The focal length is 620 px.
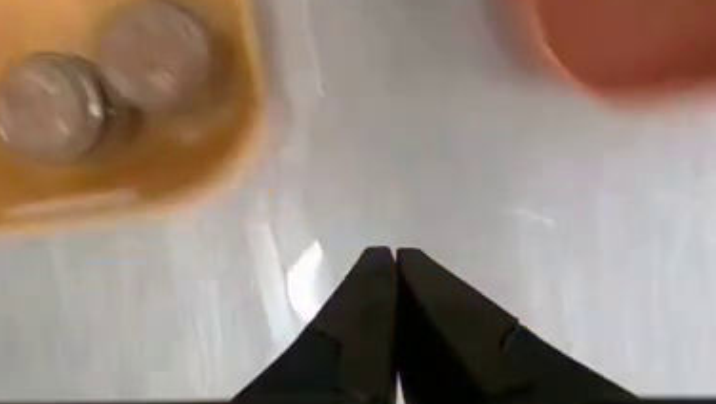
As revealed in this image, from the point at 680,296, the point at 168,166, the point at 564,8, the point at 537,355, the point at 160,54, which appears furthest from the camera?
the point at 680,296

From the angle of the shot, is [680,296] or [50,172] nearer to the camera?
[50,172]

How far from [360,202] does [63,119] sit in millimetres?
124

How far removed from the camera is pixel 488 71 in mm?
264

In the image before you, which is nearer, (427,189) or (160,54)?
(160,54)

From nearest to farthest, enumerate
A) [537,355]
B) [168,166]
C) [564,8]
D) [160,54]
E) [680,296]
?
[537,355] → [160,54] → [168,166] → [564,8] → [680,296]

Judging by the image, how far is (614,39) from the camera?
0.849ft

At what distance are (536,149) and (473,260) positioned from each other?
5.5cm

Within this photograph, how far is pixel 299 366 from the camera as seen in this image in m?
0.07

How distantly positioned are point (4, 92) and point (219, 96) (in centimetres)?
8.0

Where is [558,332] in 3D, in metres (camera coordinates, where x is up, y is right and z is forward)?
(-0.058, 0.089, 0.280)

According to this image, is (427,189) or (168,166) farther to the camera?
(427,189)

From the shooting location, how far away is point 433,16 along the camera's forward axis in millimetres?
261

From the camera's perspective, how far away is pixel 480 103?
0.27 m

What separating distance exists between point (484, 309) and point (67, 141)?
0.17 metres

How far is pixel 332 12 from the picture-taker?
259 millimetres

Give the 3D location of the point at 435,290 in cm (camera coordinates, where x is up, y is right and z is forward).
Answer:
(-1.2, 1.1, 8.7)

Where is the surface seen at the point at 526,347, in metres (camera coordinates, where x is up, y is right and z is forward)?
(-0.016, 0.019, 0.070)

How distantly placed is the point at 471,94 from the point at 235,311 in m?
0.14

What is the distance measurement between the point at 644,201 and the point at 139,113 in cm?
21.7

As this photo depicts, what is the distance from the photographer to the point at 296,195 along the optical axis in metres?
0.27

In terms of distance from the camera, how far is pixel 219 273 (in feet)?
0.89

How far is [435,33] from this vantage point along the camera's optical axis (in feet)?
0.86
